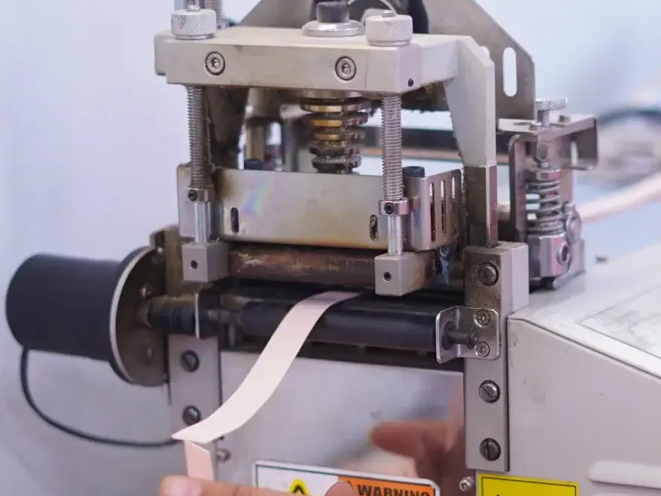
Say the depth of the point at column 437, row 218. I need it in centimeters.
122.4 centimeters
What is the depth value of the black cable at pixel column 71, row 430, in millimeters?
1431 millimeters
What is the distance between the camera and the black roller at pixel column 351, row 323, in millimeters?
1231 millimeters
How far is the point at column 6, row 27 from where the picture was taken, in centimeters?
136.5 centimeters
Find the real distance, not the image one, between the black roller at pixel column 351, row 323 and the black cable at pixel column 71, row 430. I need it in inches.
10.5 inches
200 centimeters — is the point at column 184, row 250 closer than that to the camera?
yes
